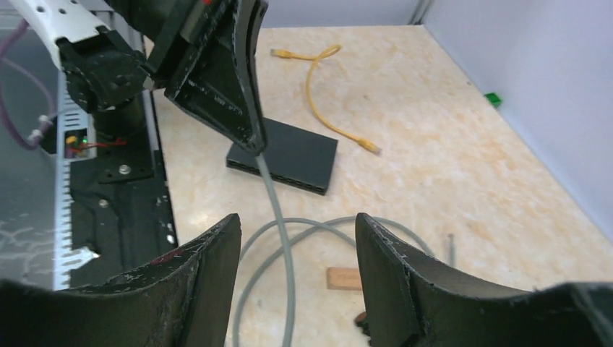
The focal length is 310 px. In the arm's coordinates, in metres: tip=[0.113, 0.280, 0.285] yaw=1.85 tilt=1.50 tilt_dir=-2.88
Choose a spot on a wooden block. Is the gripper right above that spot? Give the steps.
Wooden block: at (343, 280)
Where the gripper would land: (248, 327)
Offset right in the picture ≈ 0.115 m
Offset up in the picture ≈ 0.059 m
Picture right, in the arm's axes = (cos(yaw), sin(yaw)) = (cos(1.85), sin(1.85)) = (-0.276, 0.961)
Picture up, in the arm's axes = (-sin(yaw), cos(yaw)) = (-0.961, -0.276)
Move = offset right * picture right + offset up * picture up = 0.115 * (-0.276, 0.961) + 0.059 * (-0.961, -0.276) = (-0.088, 0.094) m
New position = tip + move = (0.113, 0.280) + (-0.088, 0.094) = (0.025, 0.374) m
Length of the move = sqrt((-0.088)^2 + 0.094^2) = 0.129 m
Lined up (within 0.02 m)? 0.129 >= 0.02, so no
